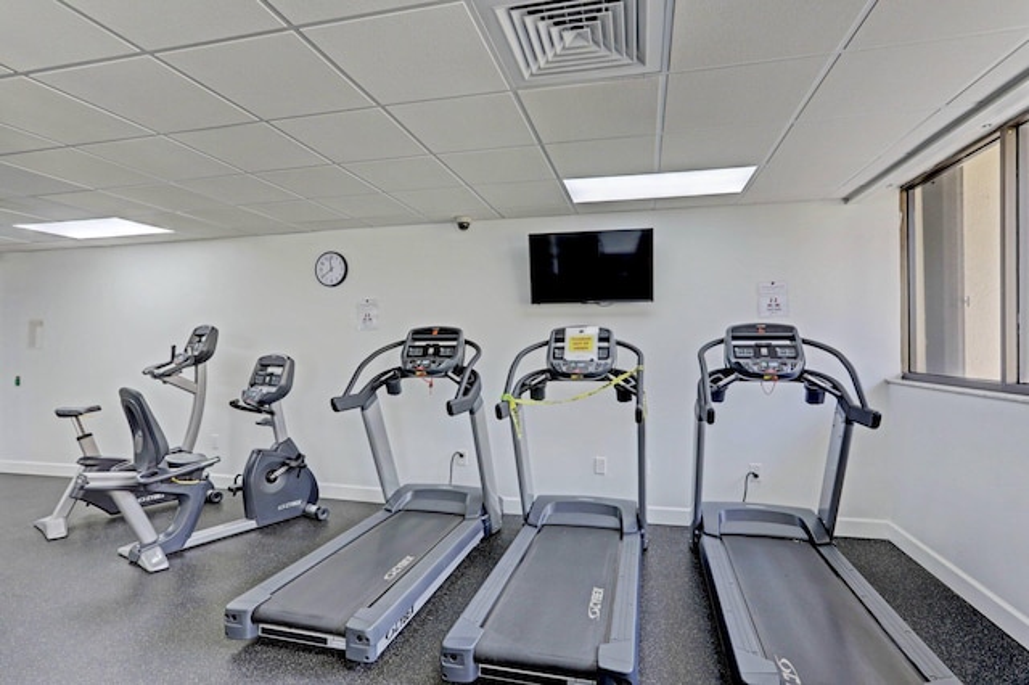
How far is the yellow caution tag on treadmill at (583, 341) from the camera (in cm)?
343.2
